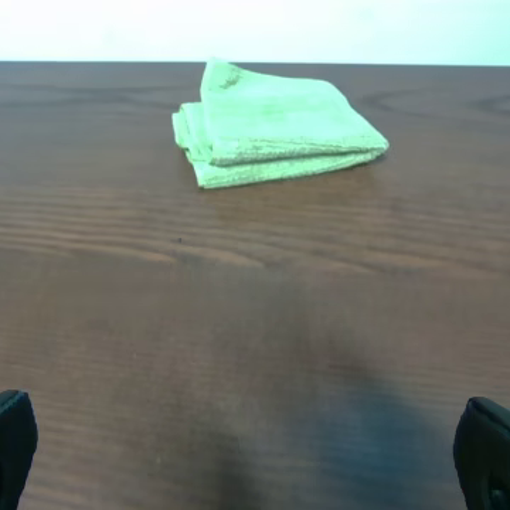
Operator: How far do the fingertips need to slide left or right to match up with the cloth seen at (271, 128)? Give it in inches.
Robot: right: 1.0
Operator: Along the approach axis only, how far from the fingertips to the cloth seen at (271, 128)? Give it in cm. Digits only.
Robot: 31.3
